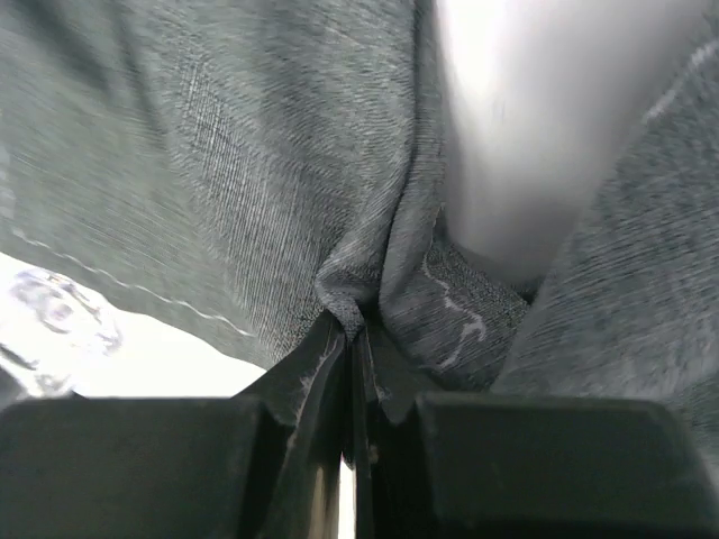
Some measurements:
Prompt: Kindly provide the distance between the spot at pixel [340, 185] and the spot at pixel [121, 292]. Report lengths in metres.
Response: 0.141 m

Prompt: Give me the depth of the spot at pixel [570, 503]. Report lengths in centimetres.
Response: 2.8 cm

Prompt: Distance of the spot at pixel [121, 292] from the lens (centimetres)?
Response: 21.8 cm

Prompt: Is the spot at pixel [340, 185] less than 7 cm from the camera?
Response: no

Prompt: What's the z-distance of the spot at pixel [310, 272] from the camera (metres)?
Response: 0.154 m

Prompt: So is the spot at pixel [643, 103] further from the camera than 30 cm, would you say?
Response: no

